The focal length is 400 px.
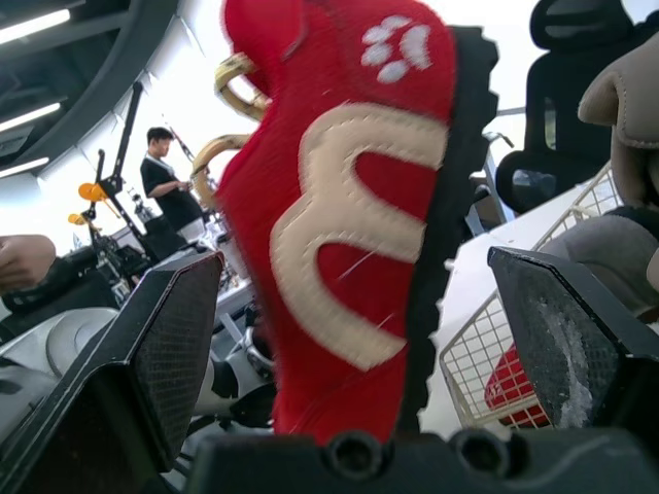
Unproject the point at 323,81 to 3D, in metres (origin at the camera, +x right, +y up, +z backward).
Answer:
(-0.002, 0.044, -0.109)

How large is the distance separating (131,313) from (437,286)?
3.12 inches

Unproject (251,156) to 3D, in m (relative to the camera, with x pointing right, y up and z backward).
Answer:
(-0.021, 0.024, -0.109)

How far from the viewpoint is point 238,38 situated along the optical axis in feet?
0.37

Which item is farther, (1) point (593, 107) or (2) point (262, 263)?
(1) point (593, 107)

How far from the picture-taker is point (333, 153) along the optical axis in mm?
108

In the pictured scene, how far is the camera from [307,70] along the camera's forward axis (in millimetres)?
108

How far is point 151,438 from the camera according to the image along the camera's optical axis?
6.7 centimetres

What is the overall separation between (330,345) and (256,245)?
3.4 cm

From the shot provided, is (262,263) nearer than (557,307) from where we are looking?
No

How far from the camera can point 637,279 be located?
169 mm

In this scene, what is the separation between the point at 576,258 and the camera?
17.8 cm

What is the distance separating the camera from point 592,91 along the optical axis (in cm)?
17.2

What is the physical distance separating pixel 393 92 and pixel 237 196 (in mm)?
51

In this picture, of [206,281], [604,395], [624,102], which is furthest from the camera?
[624,102]

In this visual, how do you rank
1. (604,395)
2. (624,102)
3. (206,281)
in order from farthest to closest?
(624,102), (206,281), (604,395)

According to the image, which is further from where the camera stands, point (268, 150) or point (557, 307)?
point (268, 150)

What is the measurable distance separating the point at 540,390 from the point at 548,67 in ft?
3.98

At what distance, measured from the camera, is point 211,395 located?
367mm

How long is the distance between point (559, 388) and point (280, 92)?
9.6 centimetres

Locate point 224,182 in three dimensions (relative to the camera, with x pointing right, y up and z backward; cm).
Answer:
(-2.9, 1.7, -11.1)

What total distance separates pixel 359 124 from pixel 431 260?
0.04 m

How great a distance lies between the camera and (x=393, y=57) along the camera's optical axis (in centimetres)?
10.9
